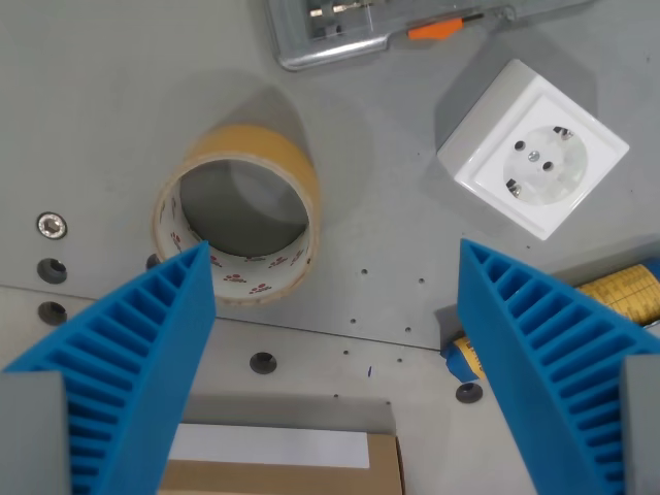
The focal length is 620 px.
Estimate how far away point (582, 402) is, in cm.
9.9
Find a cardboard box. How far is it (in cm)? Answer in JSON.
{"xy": [213, 459], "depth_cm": 40.5}
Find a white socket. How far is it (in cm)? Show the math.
Position in the image: (528, 150)
Endpoints: (473, 108), (585, 196)
Span in the image = sqrt((585 - 473)**2 + (196 - 108)**2) = 142 px
True span ~ 7.3 cm
Depth = focal length * true span / span in the image = 620 * 7.3 / 142 = 31.9 cm
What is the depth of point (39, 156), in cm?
35.2
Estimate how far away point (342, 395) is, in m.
0.43
